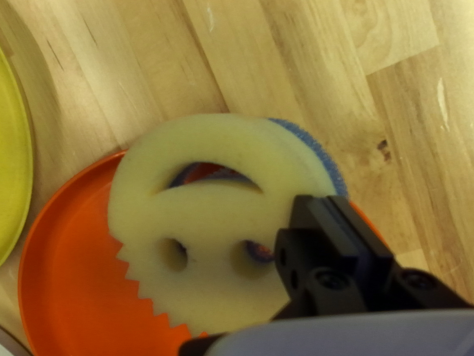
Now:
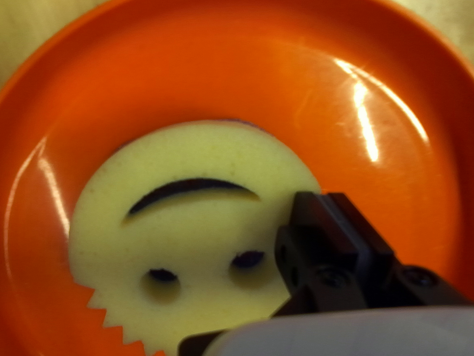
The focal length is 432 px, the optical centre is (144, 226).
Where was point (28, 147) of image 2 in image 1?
[65, 233]
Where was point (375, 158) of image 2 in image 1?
hidden
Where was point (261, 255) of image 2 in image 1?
moved
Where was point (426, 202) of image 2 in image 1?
hidden
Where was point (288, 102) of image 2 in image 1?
hidden
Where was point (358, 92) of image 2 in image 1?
hidden
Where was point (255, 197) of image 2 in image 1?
moved
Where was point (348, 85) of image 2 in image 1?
hidden
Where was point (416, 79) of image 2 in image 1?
hidden
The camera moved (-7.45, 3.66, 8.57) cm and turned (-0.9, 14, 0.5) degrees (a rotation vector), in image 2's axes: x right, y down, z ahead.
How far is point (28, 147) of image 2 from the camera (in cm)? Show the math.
In image 1: (65, 233)
Lens distortion: small
Without the rotation = (65, 233) rotated by (0.9, -14, -0.5) degrees = (-52, 228)
Disparity in y = 228 - 147 = 81 px
Pixels from centre = 228 - 226 = 2 px
Depth = (focal length · move down - pixels from centre · move ahead) / disparity = (432 · 3.66 - 2 · 8.57) / 81 = (1581.12 - 17.14) / 81 = 1563.98 / 81 = 19.3 cm
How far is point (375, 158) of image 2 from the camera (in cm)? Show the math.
In image 1: hidden, so can't triangulate
Depth by eye ≈ 19.6 cm
